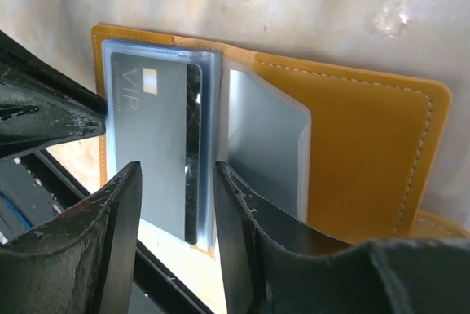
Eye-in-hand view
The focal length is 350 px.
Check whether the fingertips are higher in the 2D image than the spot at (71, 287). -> yes
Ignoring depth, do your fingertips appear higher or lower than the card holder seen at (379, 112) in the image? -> lower
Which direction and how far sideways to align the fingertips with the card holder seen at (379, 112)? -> 0.064m to the right
